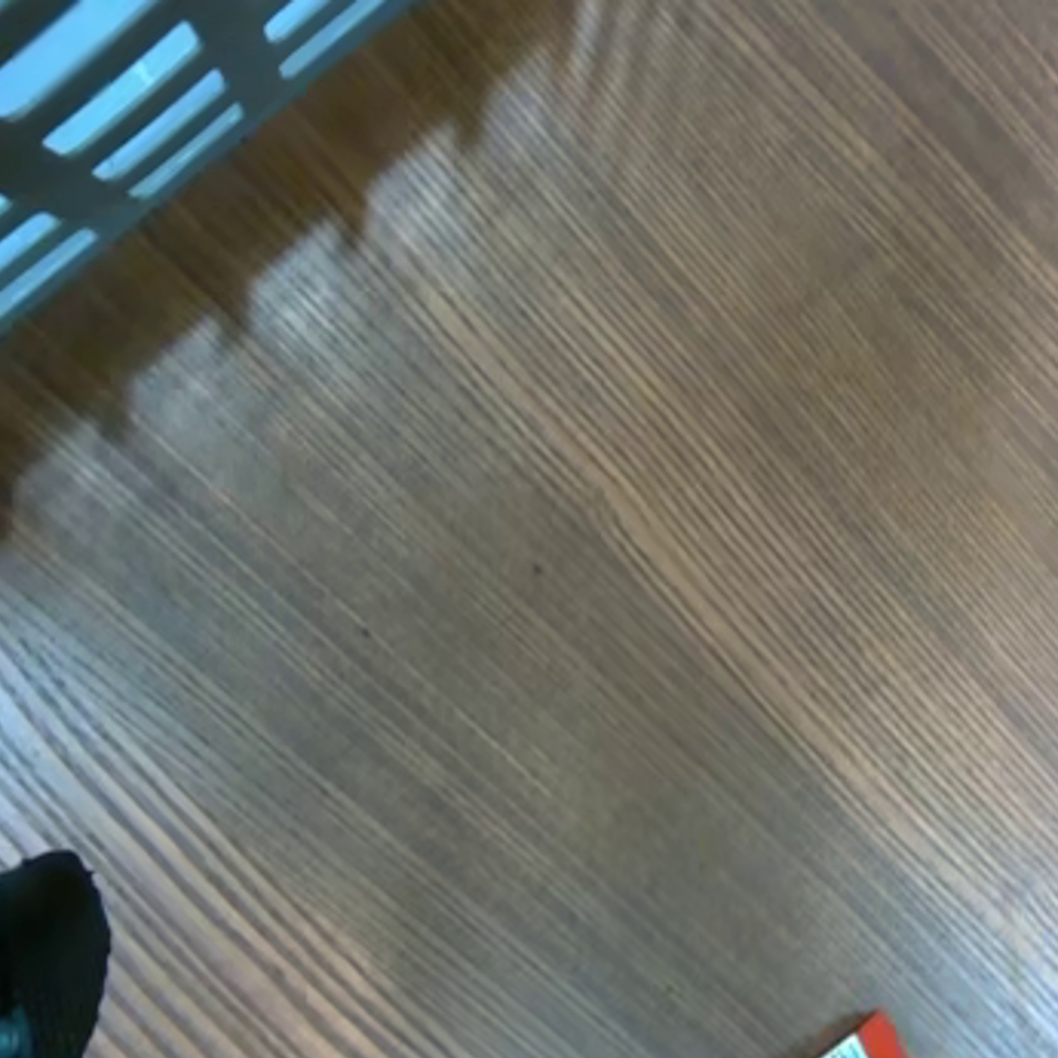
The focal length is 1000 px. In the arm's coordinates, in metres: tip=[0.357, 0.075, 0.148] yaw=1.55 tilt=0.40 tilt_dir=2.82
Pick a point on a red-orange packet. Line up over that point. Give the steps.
Red-orange packet: at (869, 1056)
Where the gripper would land: (526, 639)
Gap right in the image: about 0.094 m
Gap up in the image: about -0.117 m
Image right, in the arm's axes = (cos(yaw), sin(yaw)) = (cos(1.55), sin(1.55)) = (0.021, 1.000)
Image up, in the arm's axes = (-sin(yaw), cos(yaw)) = (-1.000, 0.021)
Move = gap right * image right + gap up * image up = 0.094 * (0.021, 1.000) + (-0.117) * (-1.000, 0.021) = (0.119, 0.092) m
Target = tip + move = (0.357, 0.075) + (0.119, 0.092) = (0.476, 0.167) m
Distance to move = sqrt(0.119^2 + 0.092^2) = 0.150 m
Already lined up (within 0.02 m)? 0.150 >= 0.02, so no
